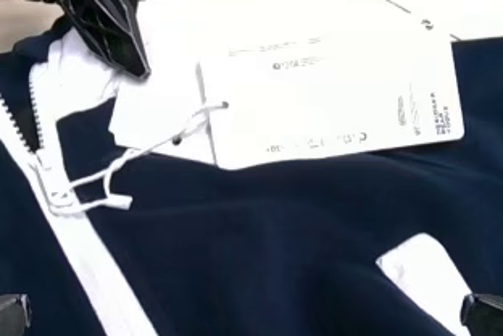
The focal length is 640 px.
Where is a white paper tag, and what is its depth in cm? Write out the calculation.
Position in the image: (336, 94)
Endpoints: (227, 108), (455, 79)
Span in pixels = sqrt((455 - 227)**2 + (108 - 79)**2) = 230 px
True span ~ 10.1 cm
Distance = focal length * true span / span in pixels = 640 * 10.1 / 230 = 28.1 cm
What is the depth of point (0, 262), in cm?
21.3
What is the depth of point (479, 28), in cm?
38.4
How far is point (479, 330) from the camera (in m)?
0.098
